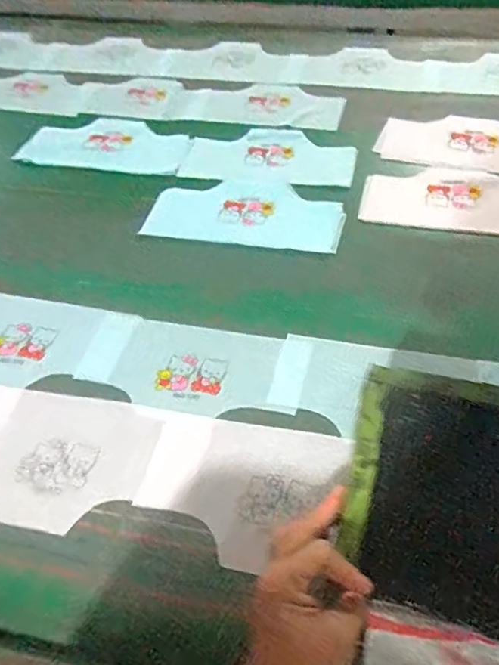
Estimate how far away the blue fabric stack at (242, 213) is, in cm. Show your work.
Endpoints: (153, 204), (344, 224)
True size ≈ 29.7 cm
Size in pixels = sqrt((344 - 153)^2 + (224 - 204)^2) = 192 px
Focal length ≈ 550 px
Distance = focal length * true size / size in pixels = 550 * 29.7 / 192 = 85.1 cm
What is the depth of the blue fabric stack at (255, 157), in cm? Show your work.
Endpoints: (187, 153), (355, 164)
True size ≈ 28.6 cm
Size in pixels = sqrt((355 - 187)^2 + (164 - 153)^2) = 168 px
Distance = focal length * true size / size in pixels = 550 * 28.6 / 168 = 93.6 cm
